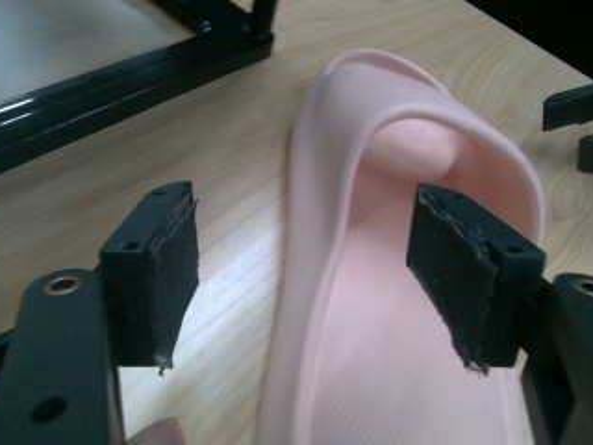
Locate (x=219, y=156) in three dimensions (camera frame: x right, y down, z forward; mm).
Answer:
(-41, -35, 213)

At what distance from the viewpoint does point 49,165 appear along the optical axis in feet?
0.59

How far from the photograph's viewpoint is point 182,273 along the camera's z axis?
9.5 centimetres

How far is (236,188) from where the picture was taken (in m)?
0.20

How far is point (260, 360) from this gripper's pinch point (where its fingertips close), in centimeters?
7.6

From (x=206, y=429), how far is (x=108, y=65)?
20.5 centimetres

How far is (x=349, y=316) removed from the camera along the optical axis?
0.18 meters

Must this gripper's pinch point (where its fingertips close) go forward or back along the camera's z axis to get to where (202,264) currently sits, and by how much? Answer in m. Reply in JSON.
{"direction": "forward", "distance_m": 0.065}

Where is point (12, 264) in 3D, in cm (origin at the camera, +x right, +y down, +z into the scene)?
(-11.1, 1.6, 15.1)

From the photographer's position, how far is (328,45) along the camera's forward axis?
0.31 metres

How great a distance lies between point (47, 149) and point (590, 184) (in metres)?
0.35

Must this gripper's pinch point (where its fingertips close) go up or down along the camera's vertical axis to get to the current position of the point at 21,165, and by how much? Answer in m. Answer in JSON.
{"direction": "up", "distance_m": 0.021}

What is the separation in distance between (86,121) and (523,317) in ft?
0.65

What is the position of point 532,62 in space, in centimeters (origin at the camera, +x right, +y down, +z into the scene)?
(23.1, -15.7, 40.3)

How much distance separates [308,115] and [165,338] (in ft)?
0.54

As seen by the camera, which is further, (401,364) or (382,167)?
(382,167)

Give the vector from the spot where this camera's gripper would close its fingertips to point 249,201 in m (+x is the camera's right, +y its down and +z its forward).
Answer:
(-0.023, -0.006, 0.092)

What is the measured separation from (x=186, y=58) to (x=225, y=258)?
0.13m

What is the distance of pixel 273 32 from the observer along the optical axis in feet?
0.90

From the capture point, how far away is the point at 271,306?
169mm

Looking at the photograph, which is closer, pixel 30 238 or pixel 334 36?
pixel 30 238

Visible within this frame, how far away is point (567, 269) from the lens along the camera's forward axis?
0.24m

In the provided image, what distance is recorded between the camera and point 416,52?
0.34 meters

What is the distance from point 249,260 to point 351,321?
5.2 cm

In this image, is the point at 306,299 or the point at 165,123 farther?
the point at 165,123

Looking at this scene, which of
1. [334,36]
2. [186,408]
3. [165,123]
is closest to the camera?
[186,408]

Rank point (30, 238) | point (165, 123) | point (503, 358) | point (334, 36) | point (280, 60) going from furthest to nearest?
point (334, 36), point (280, 60), point (165, 123), point (30, 238), point (503, 358)
